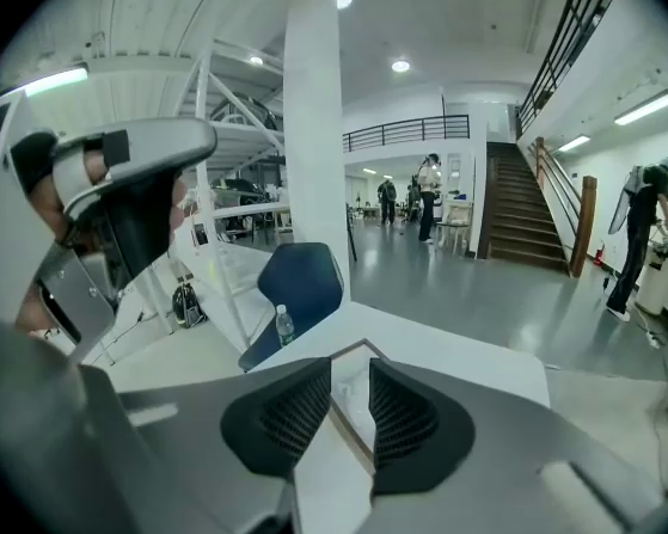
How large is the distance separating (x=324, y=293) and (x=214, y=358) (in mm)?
1179

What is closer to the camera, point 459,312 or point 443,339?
point 443,339

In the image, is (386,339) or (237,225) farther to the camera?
(237,225)

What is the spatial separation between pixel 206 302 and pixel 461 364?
84.26 inches

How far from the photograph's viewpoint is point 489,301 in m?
1.182

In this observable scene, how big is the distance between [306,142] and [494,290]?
1893mm

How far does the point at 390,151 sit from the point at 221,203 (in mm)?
5363

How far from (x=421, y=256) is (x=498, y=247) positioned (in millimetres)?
1146

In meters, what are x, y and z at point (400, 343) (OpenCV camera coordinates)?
(0.166, 0.193, 0.414)

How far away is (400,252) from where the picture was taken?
249.9 centimetres

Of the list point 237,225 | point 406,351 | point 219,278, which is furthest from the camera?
point 237,225

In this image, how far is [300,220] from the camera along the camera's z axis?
3.195 feet

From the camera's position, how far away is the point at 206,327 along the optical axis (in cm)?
160.2

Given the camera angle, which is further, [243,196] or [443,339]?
[243,196]

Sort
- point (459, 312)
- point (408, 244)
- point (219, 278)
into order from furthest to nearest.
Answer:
1. point (408, 244)
2. point (459, 312)
3. point (219, 278)

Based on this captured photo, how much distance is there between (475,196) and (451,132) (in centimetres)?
342.4

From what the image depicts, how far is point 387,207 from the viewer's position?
4.725m

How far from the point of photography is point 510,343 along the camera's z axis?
2.541ft

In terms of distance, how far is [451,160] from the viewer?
3.735m

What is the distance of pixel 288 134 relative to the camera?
838 mm

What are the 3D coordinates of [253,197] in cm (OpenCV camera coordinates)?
(-60.9, -52.1, 128.8)

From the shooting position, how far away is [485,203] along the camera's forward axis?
1.772 metres

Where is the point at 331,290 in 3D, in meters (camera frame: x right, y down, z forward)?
(-0.012, 0.112, 0.843)
